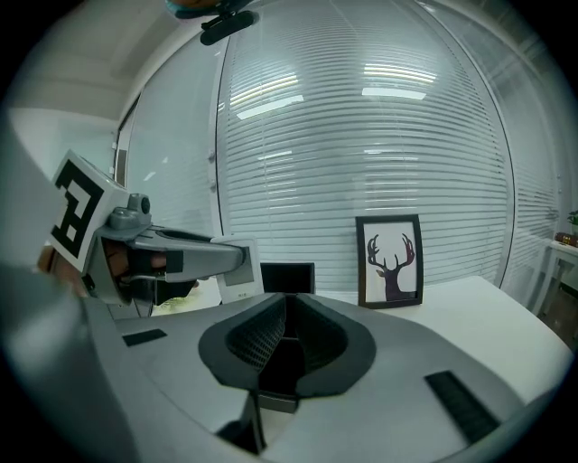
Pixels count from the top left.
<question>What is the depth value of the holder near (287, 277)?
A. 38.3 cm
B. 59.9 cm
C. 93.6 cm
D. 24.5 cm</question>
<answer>D. 24.5 cm</answer>
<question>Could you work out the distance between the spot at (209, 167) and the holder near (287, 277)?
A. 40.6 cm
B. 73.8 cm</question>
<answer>A. 40.6 cm</answer>
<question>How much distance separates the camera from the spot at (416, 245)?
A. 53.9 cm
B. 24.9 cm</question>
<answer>B. 24.9 cm</answer>
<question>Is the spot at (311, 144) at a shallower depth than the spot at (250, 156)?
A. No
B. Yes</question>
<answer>B. Yes</answer>
